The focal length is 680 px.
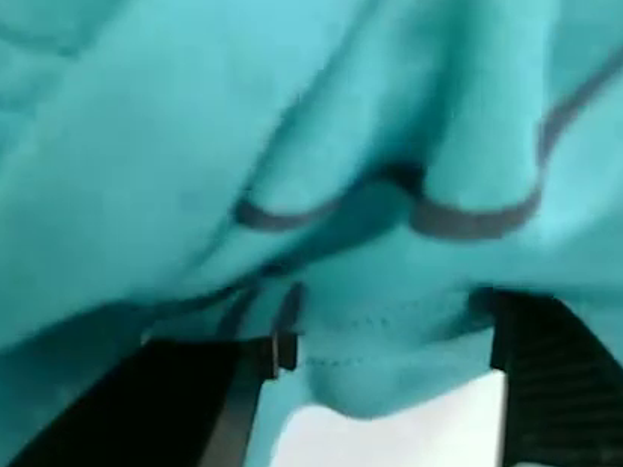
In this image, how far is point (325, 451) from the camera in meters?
0.149

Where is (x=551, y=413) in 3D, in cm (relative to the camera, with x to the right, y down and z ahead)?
(3.1, 2.3, 9.1)

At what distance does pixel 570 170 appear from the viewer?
0.105 metres

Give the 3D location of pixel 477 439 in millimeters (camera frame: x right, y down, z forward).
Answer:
(35, 44, 149)

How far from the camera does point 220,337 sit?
0.111 m

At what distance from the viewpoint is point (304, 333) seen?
12.1 cm

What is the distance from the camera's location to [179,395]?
0.098 meters

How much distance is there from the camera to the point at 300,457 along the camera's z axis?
14.9 centimetres

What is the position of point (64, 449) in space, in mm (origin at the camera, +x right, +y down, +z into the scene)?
(-30, 26, 86)

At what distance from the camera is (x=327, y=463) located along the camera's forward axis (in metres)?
0.150

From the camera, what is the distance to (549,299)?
117 mm

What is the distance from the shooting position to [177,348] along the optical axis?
0.108 meters
